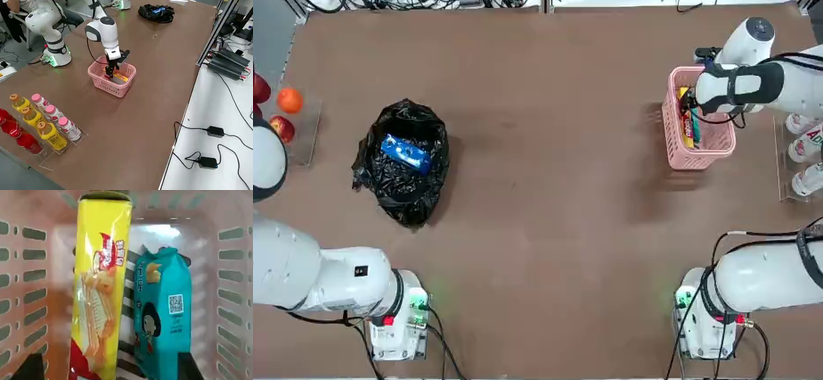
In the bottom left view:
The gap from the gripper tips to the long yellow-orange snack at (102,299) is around 3.5 centimetres.
